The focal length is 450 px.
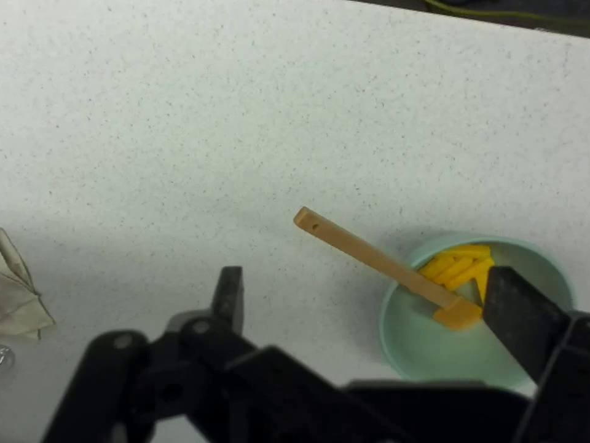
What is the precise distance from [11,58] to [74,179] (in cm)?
12.1

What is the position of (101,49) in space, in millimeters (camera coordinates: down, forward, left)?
(-154, 397, 173)

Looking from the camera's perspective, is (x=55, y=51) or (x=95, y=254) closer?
(x=55, y=51)

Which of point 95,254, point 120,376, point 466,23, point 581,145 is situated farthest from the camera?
point 95,254

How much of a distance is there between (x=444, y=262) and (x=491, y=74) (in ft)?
0.57

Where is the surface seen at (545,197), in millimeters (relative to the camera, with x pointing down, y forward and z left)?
(-23, 442, -238)

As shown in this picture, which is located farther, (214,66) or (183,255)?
(183,255)

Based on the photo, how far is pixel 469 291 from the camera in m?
0.47

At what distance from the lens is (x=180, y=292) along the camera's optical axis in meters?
0.49

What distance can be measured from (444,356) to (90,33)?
1.538ft

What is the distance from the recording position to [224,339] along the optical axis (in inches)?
4.32

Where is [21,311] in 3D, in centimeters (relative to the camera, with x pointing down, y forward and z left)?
(10.2, 50.0, 31.2)

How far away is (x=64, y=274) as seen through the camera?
0.49 m

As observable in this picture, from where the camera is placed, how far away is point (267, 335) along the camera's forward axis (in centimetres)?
51.0

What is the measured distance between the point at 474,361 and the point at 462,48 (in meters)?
0.31

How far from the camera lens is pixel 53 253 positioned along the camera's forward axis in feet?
1.57

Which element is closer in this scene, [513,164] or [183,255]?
[513,164]

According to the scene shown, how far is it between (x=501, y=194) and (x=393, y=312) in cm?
15.6

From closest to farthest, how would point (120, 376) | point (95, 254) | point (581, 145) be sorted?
1. point (120, 376)
2. point (581, 145)
3. point (95, 254)

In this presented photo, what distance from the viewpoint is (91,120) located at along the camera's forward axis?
0.42 meters

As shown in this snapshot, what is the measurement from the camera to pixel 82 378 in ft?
0.31

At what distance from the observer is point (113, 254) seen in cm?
47.6

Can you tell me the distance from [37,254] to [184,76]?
0.26 m
